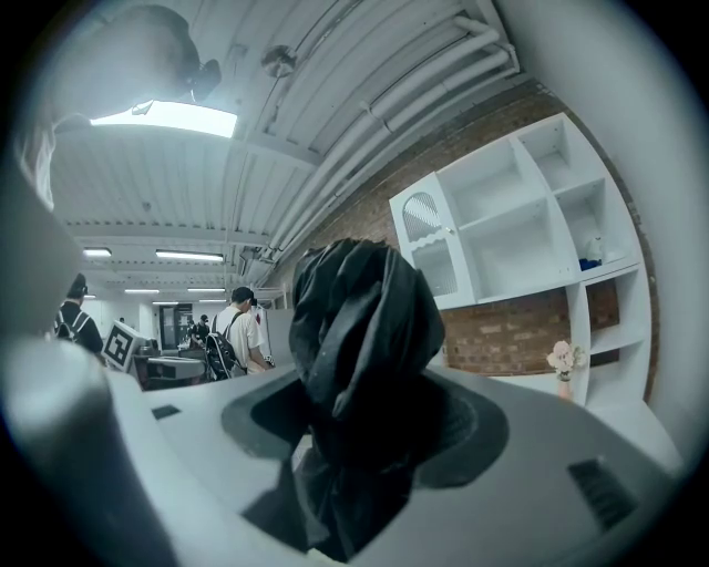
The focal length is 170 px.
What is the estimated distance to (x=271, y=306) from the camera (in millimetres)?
3574

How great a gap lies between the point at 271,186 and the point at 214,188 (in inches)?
29.01

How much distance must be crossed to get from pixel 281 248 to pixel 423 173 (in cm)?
231.2

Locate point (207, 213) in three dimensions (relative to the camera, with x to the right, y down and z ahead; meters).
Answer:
(-2.202, -1.017, 1.849)

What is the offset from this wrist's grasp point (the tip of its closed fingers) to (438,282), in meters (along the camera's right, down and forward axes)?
(0.358, -0.053, 0.598)

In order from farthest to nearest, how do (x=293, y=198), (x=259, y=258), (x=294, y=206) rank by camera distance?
1. (x=259, y=258)
2. (x=293, y=198)
3. (x=294, y=206)

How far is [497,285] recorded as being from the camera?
69.6 cm

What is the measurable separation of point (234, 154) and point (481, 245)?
220.6 centimetres

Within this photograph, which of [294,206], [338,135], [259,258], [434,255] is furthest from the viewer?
[259,258]

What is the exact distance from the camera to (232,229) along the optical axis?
2.406 metres

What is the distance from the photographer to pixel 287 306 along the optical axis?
288.2 centimetres

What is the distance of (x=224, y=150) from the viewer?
1.096 m

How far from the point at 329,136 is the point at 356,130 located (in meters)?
0.540

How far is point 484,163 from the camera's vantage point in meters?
0.592

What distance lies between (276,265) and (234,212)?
5.455ft

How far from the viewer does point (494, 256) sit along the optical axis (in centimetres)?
70.7

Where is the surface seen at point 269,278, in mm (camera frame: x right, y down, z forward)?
(-2311, -113, 4051)

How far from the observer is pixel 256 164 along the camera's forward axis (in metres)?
1.386

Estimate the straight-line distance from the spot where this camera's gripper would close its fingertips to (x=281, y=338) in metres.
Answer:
2.480

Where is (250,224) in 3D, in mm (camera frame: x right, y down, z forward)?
(-1783, -970, 2412)

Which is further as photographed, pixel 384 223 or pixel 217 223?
pixel 217 223

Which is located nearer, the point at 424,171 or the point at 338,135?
the point at 424,171

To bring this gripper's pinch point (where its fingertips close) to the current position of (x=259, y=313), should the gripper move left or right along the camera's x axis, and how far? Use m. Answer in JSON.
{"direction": "left", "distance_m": 1.440}

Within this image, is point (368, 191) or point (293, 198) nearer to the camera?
point (368, 191)

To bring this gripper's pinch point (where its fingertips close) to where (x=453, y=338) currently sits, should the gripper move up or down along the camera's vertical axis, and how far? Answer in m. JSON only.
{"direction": "down", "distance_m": 0.287}

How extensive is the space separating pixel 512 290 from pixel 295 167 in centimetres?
215.2

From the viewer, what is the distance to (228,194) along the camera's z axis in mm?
1670
